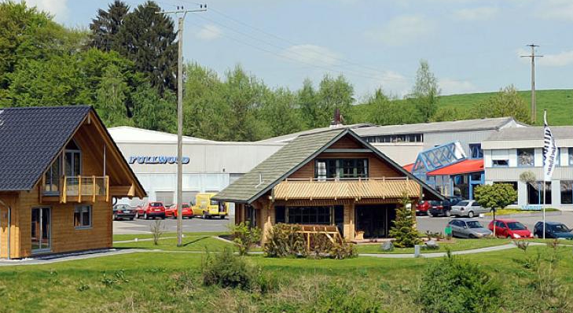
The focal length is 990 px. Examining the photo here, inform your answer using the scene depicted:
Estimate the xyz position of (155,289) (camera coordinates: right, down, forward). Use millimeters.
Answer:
(-4950, 4994, 37471)

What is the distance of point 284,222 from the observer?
5081 centimetres

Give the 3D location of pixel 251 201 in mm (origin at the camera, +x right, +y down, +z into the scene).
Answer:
(-1749, 2236, 48965)

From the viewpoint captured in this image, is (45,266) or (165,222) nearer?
(45,266)

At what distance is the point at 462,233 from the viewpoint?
57504 millimetres

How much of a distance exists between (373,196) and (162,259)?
13018 millimetres

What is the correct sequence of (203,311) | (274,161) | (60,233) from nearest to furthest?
(203,311), (60,233), (274,161)

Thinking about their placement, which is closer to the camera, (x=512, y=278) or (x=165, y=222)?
(x=512, y=278)

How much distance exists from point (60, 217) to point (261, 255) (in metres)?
9.26

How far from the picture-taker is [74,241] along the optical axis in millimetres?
45859

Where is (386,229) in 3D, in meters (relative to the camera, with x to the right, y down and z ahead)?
(5.30, 3.86, 52.37)

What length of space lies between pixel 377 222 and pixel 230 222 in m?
12.5

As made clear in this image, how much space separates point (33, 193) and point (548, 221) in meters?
37.8

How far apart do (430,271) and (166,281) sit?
33.3 feet

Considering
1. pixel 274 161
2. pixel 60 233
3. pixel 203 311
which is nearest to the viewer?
pixel 203 311

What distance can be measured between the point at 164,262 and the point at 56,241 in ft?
20.0

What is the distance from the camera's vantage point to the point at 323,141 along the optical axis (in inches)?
2045

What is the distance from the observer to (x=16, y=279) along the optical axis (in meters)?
36.5

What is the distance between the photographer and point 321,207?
51.4 metres

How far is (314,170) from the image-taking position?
5183 cm

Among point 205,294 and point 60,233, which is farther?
point 60,233

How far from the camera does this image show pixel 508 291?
38671 millimetres

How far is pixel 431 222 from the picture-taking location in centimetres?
6976
